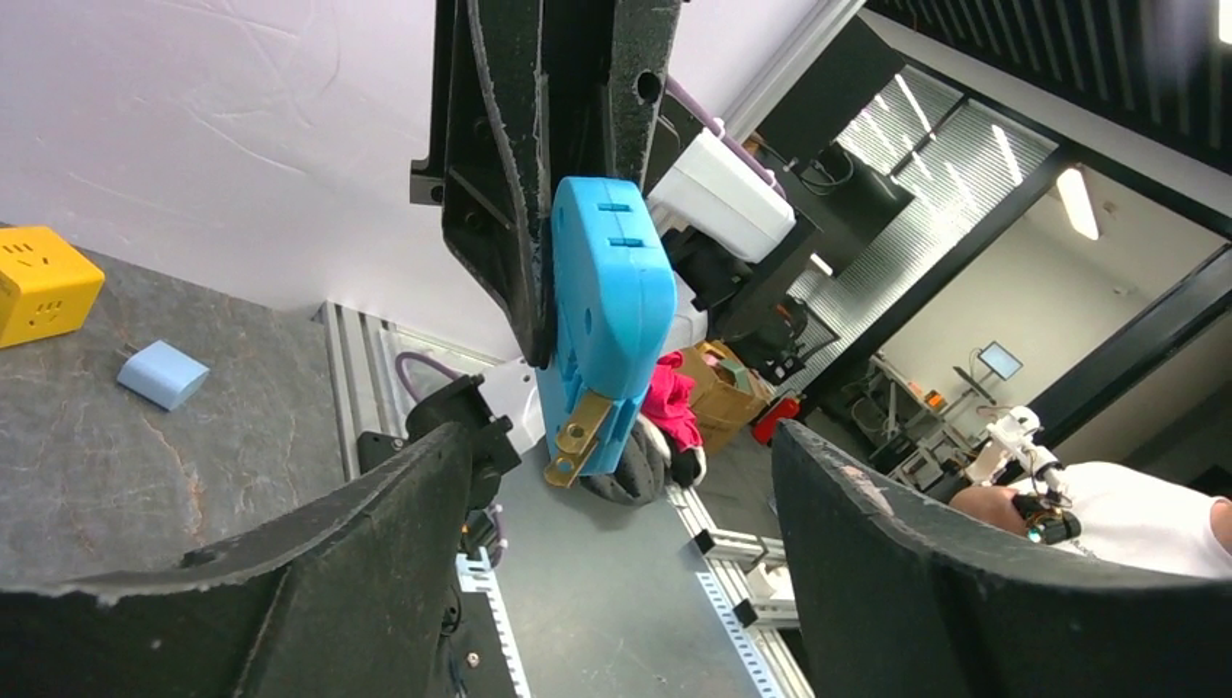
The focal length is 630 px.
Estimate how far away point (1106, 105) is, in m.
3.45
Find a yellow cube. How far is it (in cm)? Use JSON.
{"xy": [44, 284], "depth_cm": 42.2}
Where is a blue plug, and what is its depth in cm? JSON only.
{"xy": [608, 313], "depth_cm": 12.4}
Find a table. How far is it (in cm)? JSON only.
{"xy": [131, 466], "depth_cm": 43.1}
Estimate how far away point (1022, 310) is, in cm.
386.5
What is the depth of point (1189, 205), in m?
3.25
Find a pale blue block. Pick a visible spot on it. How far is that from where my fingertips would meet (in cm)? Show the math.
Where the fingertips would meet: at (617, 429), depth ≈ 14.9 cm
Pale blue block: at (161, 374), depth ≈ 47.0 cm
Forward = object depth - fingertip depth = 47.0 - 14.9 = 32.1 cm
Right of the fingertips ≈ -34.8 cm
Down from the fingertips ≈ -0.1 cm
Distance = sqrt(forward^2 + right^2 + down^2) = sqrt(32.1^2 + (-34.8)^2 + (-0.1)^2) = 47.3 cm
